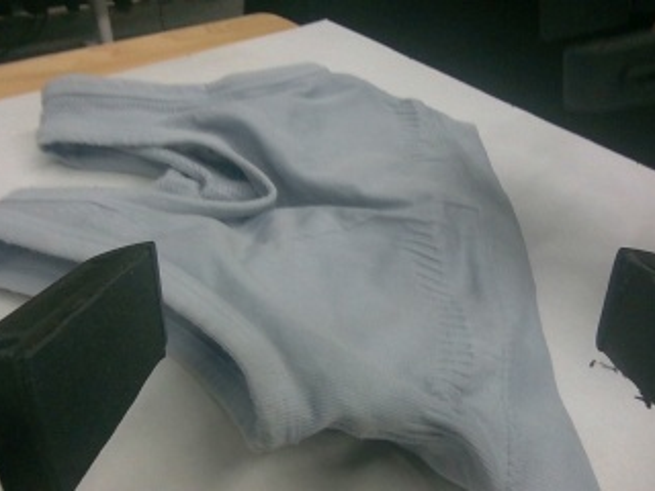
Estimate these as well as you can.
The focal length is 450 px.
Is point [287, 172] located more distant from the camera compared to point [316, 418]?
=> yes
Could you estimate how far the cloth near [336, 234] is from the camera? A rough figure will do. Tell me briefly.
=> 9 in from the camera.
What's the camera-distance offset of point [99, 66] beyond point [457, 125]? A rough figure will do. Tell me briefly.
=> 3 in behind.
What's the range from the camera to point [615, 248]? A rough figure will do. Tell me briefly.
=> 12 in or so.
